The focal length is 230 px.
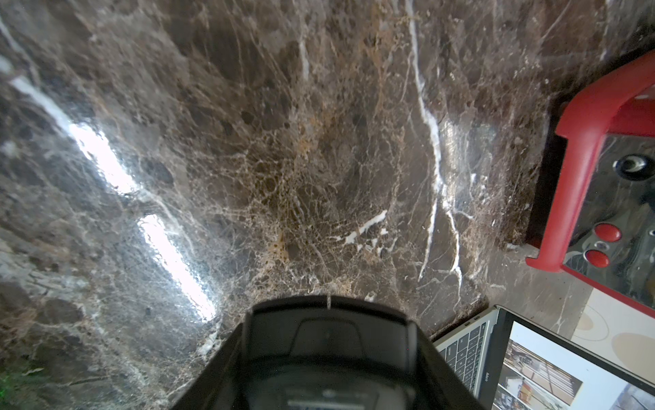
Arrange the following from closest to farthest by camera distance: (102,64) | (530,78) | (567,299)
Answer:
(102,64) < (530,78) < (567,299)

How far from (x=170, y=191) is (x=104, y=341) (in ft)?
0.310

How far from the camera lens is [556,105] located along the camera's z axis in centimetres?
20.8

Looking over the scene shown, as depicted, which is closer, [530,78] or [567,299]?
[530,78]

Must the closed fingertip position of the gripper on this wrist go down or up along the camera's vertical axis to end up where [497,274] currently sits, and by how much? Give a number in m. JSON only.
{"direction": "down", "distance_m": 0.028}

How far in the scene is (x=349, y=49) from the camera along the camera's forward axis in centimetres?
12.6

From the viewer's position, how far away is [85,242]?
112 mm

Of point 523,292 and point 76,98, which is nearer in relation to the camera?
point 76,98

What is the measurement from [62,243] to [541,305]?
56.4cm

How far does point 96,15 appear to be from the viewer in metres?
0.088

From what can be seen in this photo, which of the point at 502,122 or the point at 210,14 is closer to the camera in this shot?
the point at 210,14

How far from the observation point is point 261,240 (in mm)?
146

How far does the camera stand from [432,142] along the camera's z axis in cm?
16.9

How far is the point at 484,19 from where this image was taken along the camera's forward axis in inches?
5.90

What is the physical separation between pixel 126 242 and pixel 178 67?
0.281 ft

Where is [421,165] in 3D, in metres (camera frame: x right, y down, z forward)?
(0.073, -0.028, 0.172)

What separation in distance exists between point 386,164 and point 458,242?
12.5 cm

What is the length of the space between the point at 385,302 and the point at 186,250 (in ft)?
0.561

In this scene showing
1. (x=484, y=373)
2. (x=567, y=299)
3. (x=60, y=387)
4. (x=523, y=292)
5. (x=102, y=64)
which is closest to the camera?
(x=102, y=64)

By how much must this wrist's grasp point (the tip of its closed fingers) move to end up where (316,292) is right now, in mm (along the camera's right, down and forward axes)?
(-6, 13, 83)

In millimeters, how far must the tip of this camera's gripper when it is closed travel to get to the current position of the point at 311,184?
80

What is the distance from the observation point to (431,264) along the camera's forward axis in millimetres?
220

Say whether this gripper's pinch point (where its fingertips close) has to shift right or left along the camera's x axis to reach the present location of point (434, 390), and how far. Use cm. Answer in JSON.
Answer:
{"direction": "right", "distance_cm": 3.2}

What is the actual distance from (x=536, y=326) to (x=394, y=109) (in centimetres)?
29.2

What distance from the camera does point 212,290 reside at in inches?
5.72

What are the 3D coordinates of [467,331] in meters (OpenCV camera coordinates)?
(0.175, 0.145, 0.279)

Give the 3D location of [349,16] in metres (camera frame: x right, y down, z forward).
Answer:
(0.013, -0.093, 0.120)
